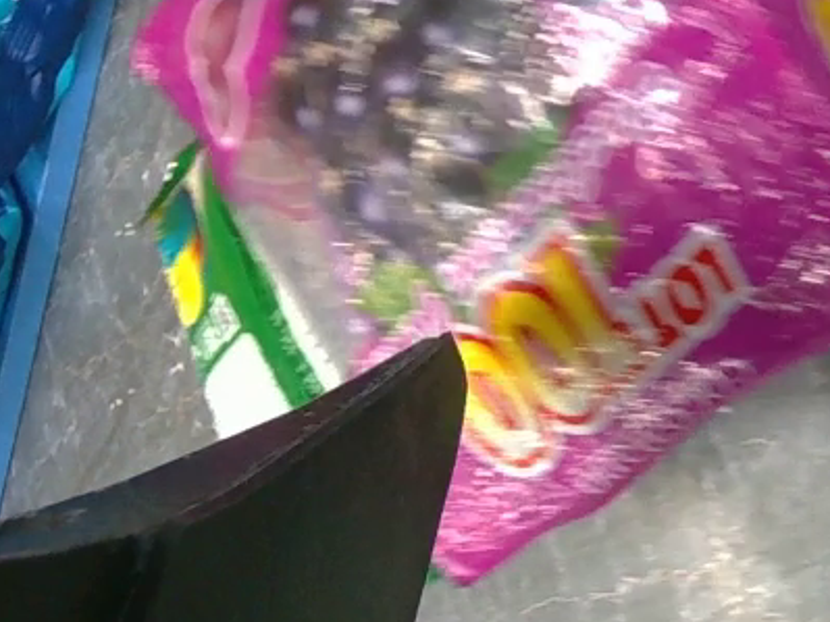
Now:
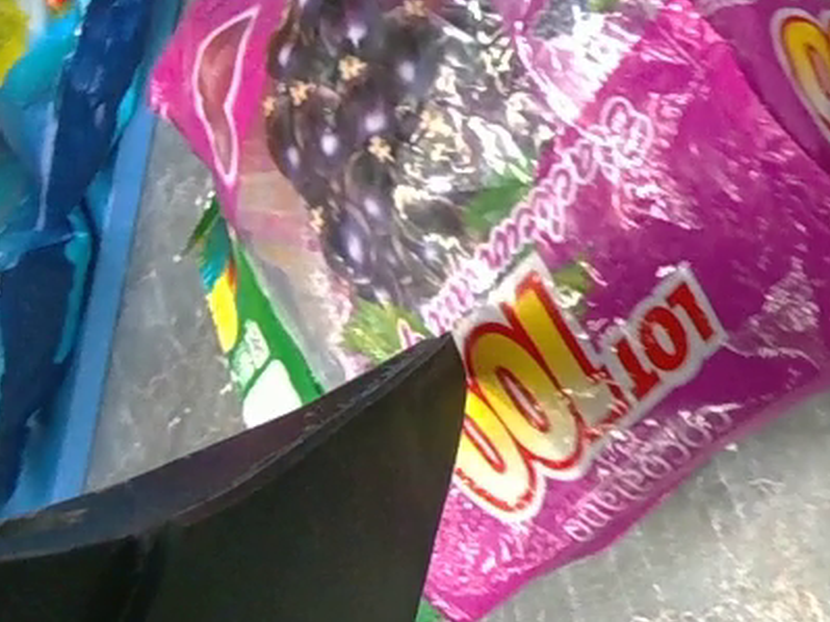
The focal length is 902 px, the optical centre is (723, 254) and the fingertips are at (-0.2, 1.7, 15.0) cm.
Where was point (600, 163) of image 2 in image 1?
[628, 125]
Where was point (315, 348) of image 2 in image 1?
[301, 317]
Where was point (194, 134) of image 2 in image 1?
[184, 97]
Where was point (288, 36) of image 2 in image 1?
out of view
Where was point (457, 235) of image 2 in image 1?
[481, 195]
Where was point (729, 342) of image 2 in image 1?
[751, 297]
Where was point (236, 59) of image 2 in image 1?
[239, 20]
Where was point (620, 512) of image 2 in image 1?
[638, 464]
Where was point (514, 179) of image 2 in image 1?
[540, 141]
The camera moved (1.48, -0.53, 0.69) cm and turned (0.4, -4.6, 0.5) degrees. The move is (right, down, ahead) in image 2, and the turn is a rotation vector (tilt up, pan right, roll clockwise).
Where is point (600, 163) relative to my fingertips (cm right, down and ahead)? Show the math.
In image 1: (628, 125)
Lens distortion: small
With the camera's turn undone = (628, 125) rotated by (-0.4, 4.6, -0.5) degrees = (700, 133)
Disparity in x = 700 - 600 = 100 px
Pixels from centre = 700 - 723 = -23 px
Depth = (focal length × move right - pixels from centre × move ahead) / disparity = (902 × 1.48 - (-23) × 0.69) / 100 = (1334.96 - (-15.87)) / 100 = 1350.83 / 100 = 13.5 cm
Right of the camera = (x - centre x) × depth / focal length = (600 - 723) × 13.5 / 902 = -1.8 cm
Down from the camera = (y - centre y) × depth / focal length = (163 - 254) × 13.5 / 902 = -1.4 cm
Offset = (right, down, depth) - fingertips = (-1.8, -1.4, 13.5) - (-0.2, 1.7, 15.0) = (-1.6, -3.1, -1.5) cm
Is that point where the fingertips would close? no
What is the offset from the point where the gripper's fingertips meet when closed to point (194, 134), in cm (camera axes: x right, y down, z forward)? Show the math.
In image 1: (184, 97)
Lens distortion: small
With the camera's turn undone = (184, 97) rotated by (-0.4, 4.6, -0.5) degrees = (277, 114)
Disparity in x = 277 - 194 = 83 px
Pixels from centre = 277 - 723 = -446 px
Depth = (focal length × move right - pixels from centre × move ahead) / disparity = (902 × 1.48 - (-446) × 0.69) / 83 = (1334.96 - (-307.74)) / 83 = 1642.7 / 83 = 19.8 cm
Right of the camera = (x - centre x) × depth / focal length = (194 - 723) × 19.8 / 902 = -11.6 cm
Down from the camera = (y - centre y) × depth / focal length = (134 - 254) × 19.8 / 902 = -2.6 cm
Offset = (right, down, depth) - fingertips = (-11.6, -2.6, 19.8) - (-0.2, 1.7, 15.0) = (-11.4, -4.3, 4.8) cm
Is that point where the fingertips would close? no
